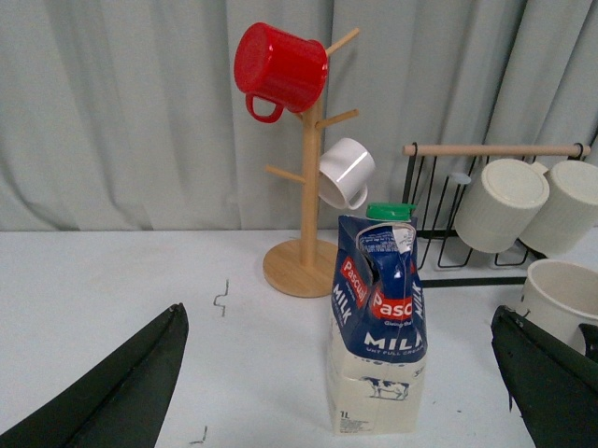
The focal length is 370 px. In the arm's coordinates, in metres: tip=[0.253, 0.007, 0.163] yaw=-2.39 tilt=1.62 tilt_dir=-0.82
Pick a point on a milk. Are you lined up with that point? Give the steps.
Milk: pixel (376, 374)
Where the gripper would land if it went straight down: below the picture
Gap right in the picture ~ 0.054 m
Gap up in the picture ~ 0.114 m
Picture right, in the arm's axes = (cos(yaw), sin(yaw)) = (cos(-2.39), sin(-2.39)) = (-0.731, -0.683)
Picture up, in the arm's axes = (-sin(yaw), cos(yaw)) = (0.683, -0.731)
Move = gap right * picture right + gap up * picture up = 0.054 * (-0.731, -0.683) + 0.114 * (0.683, -0.731) = (0.038, -0.120) m
Goal = tip + move = (0.253, 0.007) + (0.038, -0.120) = (0.291, -0.113) m
Distance to move = sqrt(0.038**2 + (-0.120)**2) = 0.126 m
Lined up (within 0.02 m)? 0.126 >= 0.02, so no
